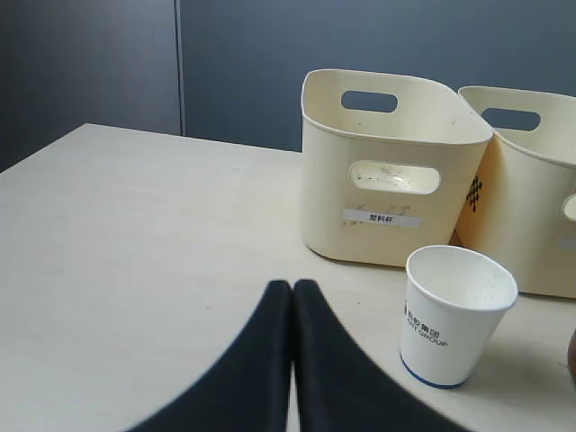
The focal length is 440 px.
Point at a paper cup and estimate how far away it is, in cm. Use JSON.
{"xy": [454, 315], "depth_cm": 30.9}
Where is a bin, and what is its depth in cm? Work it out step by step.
Position in the image: (324, 189)
Edge pixels: (304, 160), (473, 179)
Apparent span = sqrt((473 - 304)^2 + (179 - 160)^2) = 170 px
True span: about 16.8 cm
Distance from the camera = focal length * true span / apparent span = 440 * 16.8 / 170 = 43.5 cm
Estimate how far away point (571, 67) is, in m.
0.932
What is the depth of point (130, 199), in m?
0.562
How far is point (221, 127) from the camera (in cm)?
109.7
